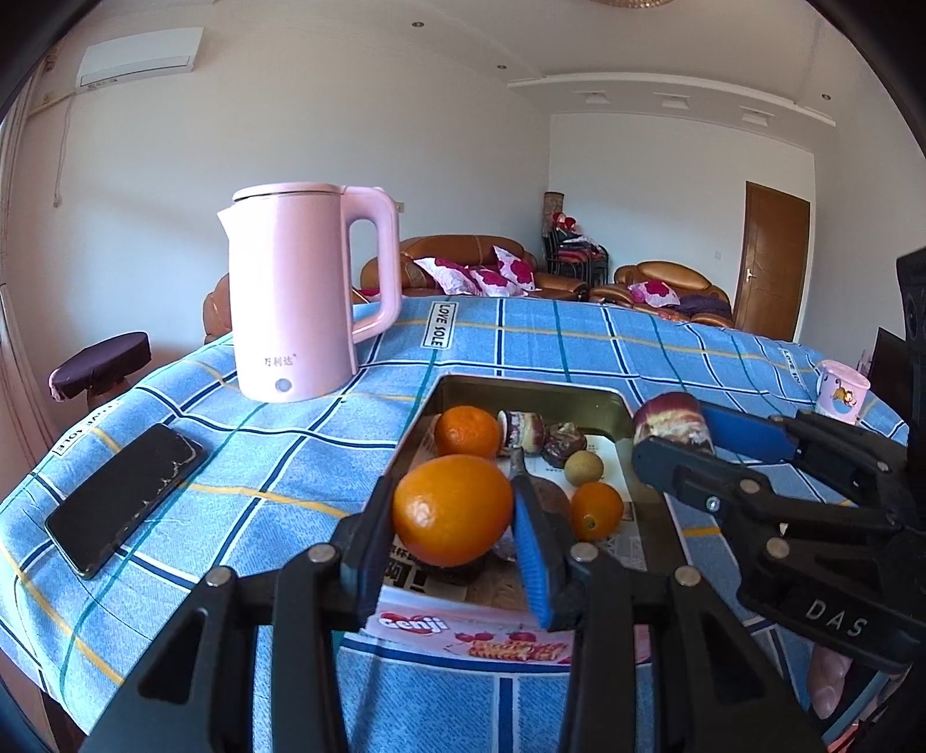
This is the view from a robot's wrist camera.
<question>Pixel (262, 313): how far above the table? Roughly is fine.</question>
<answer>9 cm</answer>
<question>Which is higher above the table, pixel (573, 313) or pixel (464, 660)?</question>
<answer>pixel (573, 313)</answer>
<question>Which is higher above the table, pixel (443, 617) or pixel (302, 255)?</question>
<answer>pixel (302, 255)</answer>
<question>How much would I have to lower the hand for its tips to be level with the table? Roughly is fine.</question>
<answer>7 cm</answer>
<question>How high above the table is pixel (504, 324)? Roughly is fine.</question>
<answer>3 cm</answer>
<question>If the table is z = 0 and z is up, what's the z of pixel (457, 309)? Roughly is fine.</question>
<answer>4 cm</answer>
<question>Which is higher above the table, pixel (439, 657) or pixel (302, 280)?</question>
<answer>pixel (302, 280)</answer>
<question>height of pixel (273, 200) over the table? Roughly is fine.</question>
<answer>19 cm</answer>
